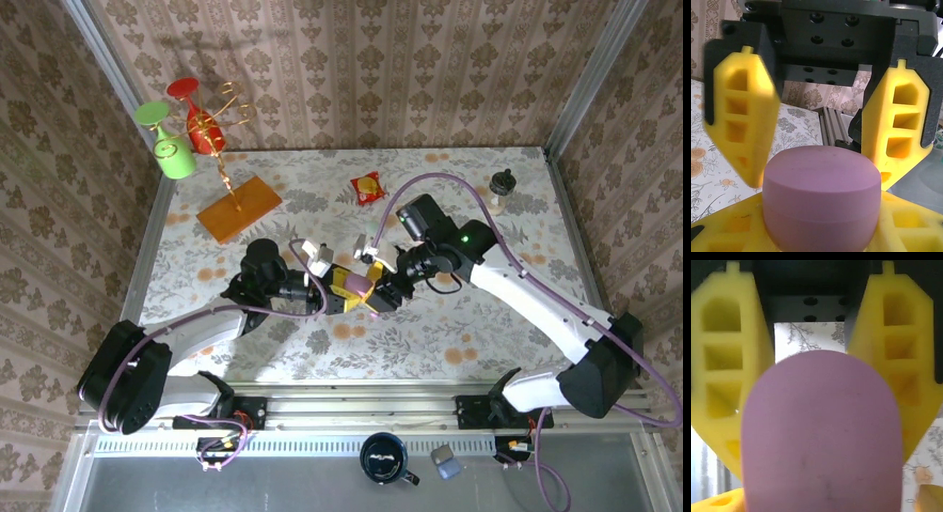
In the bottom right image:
From the hand camera, give the mauve charging case seen at (x=822, y=458)'s vertical offset from the gripper centerline. Use mm. Use a full sentence. Viewed through the wrist-mounted camera, the mauve charging case seen at (x=822, y=458) is displaced vertically from the gripper's boresight by 30 mm up.
To get my fingers lined up with the mauve charging case seen at (x=822, y=458), which way and how far do I move sideways, in mm? Use a full sentence. Laterally, the mauve charging case seen at (x=822, y=458) lies away from the gripper tips by 4 mm to the left.
